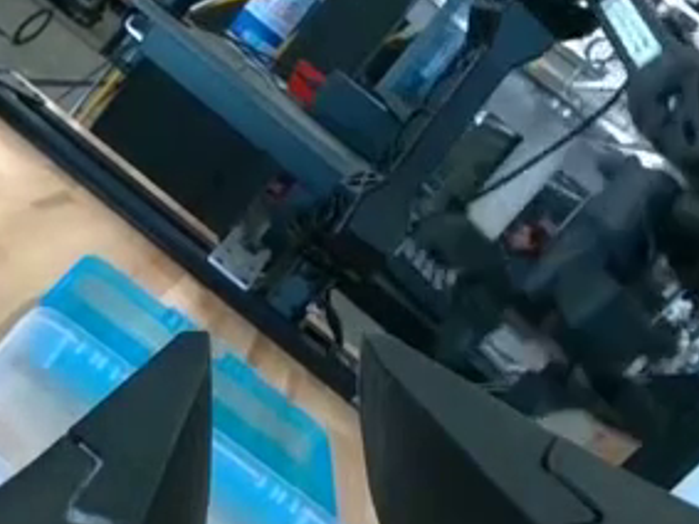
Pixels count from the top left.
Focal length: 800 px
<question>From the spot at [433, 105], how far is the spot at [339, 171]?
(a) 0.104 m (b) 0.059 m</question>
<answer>a</answer>
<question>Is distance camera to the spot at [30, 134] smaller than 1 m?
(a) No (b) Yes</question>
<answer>b</answer>
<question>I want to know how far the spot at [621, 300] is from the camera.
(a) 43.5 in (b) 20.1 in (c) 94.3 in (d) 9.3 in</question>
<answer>b</answer>
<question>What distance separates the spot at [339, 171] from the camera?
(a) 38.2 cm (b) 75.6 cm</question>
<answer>b</answer>
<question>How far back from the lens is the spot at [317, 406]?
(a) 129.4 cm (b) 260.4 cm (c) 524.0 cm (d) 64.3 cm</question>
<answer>d</answer>
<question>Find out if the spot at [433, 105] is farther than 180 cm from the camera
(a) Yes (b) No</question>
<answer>b</answer>
